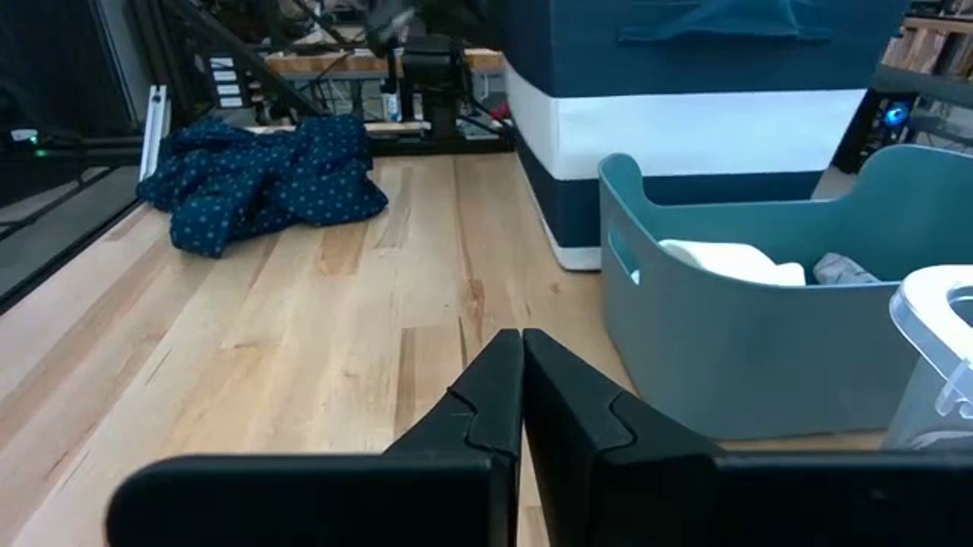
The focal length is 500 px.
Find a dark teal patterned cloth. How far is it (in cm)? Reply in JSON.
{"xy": [240, 183], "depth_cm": 47.3}
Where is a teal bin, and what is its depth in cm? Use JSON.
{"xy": [765, 362], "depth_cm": 23.7}
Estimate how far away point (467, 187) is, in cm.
61.1
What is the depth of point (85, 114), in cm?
71.6
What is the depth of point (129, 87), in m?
0.67
